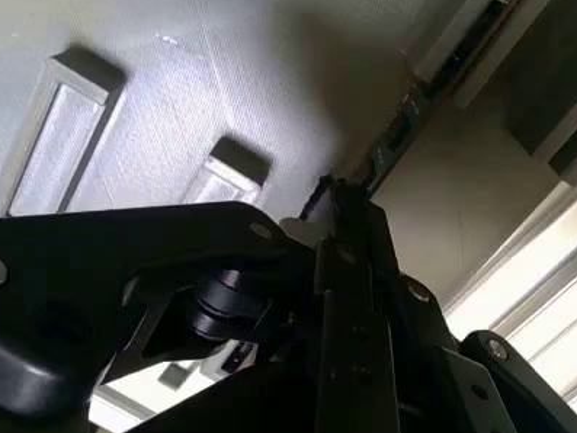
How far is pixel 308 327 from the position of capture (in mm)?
95

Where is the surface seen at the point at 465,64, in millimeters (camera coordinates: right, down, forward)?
(43, -37, 138)

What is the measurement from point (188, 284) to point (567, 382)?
16.5 centimetres

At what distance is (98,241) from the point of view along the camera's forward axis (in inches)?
3.52

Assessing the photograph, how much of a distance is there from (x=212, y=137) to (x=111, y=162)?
3.1 centimetres

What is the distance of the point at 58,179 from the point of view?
170 millimetres

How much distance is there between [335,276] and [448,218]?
0.243 ft

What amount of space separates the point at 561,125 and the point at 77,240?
112 mm

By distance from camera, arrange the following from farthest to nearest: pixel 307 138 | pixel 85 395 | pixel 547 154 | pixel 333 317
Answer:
pixel 307 138, pixel 547 154, pixel 333 317, pixel 85 395

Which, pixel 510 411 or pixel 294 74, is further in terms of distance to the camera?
pixel 294 74

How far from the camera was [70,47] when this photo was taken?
15.8 cm

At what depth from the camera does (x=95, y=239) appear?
9.0 centimetres

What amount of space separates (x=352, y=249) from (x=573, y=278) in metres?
0.102

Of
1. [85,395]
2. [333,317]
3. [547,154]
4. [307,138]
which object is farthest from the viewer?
[307,138]

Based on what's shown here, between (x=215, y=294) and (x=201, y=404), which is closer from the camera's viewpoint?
(x=201, y=404)

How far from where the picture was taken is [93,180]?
0.173 m

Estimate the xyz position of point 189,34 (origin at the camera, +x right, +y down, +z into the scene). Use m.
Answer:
(-0.026, -0.047, 0.154)

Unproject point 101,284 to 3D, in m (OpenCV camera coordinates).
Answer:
(-0.026, 0.010, 0.082)

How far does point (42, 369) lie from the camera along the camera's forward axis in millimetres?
67

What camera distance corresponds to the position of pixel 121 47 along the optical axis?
0.157 m

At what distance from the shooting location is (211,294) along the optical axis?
104 millimetres

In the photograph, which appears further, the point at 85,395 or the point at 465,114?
the point at 465,114
